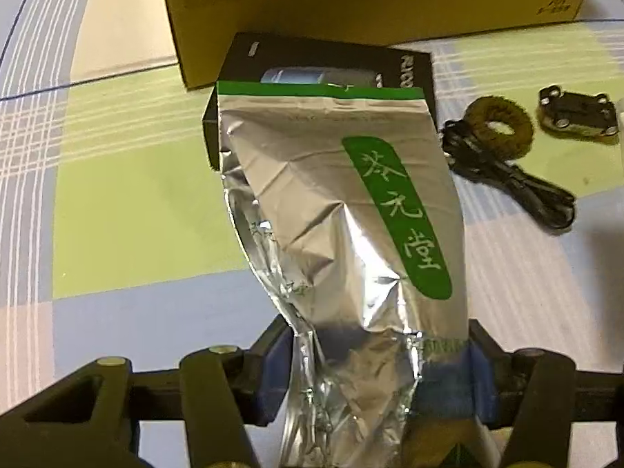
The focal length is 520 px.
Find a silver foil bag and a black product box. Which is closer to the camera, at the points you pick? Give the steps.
Silver foil bag: pixel (342, 201), depth ≈ 13.8 cm
Black product box: pixel (257, 58), depth ≈ 29.2 cm
Depths: 13.8 < 29.2
Answer: silver foil bag
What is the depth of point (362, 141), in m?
0.160
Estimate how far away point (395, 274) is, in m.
0.129
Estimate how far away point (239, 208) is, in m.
0.149
